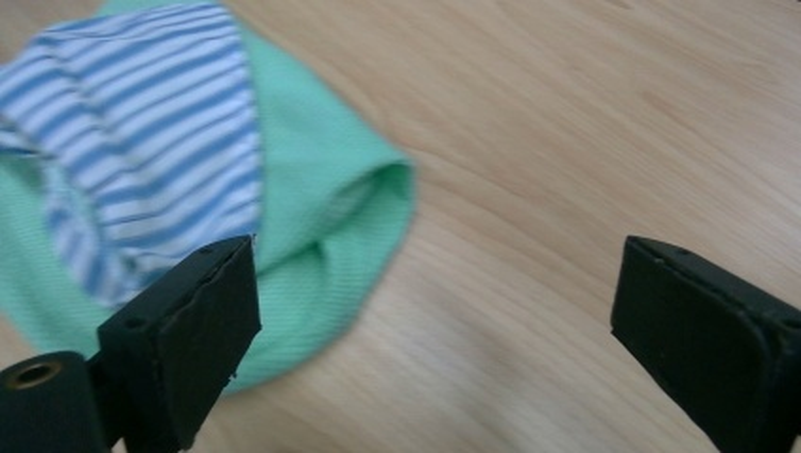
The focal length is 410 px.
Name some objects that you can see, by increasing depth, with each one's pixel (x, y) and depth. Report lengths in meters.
1. green cloth: [339, 199], 0.150 m
2. blue striped cloth: [140, 127], 0.152 m

